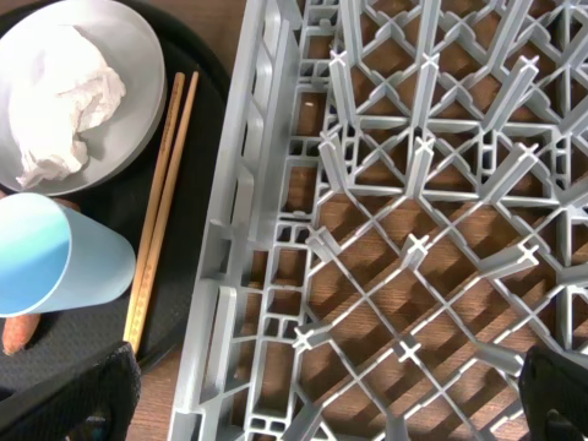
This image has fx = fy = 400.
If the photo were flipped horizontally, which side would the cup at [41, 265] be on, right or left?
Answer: right
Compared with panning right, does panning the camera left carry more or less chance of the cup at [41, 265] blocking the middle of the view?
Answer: more
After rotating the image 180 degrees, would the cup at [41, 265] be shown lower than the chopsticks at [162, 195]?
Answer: no
